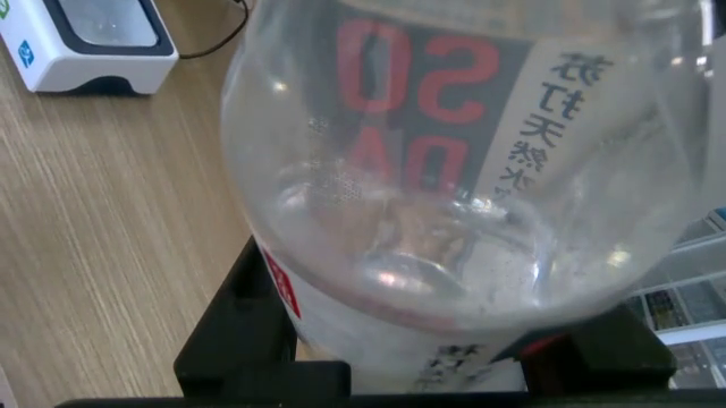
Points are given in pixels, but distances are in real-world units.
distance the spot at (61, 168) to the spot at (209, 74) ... 0.24 metres.
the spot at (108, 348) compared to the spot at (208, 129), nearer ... The spot at (108, 348).
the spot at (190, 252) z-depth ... 0.38 metres.
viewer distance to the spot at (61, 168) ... 0.31 metres.
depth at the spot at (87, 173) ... 0.33 metres.
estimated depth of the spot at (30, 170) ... 0.29 metres.
